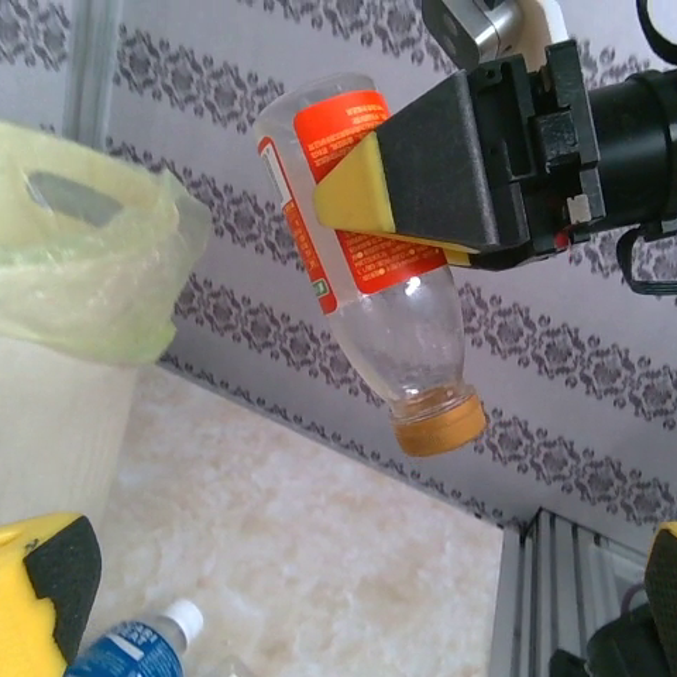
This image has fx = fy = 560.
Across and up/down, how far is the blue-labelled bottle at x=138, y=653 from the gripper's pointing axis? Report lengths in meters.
Left 0.142 metres; down 0.246 metres.
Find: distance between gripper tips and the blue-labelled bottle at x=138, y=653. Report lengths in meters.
0.320 metres.
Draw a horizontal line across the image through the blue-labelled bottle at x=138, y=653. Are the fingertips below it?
No.
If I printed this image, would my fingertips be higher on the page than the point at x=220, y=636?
Yes.
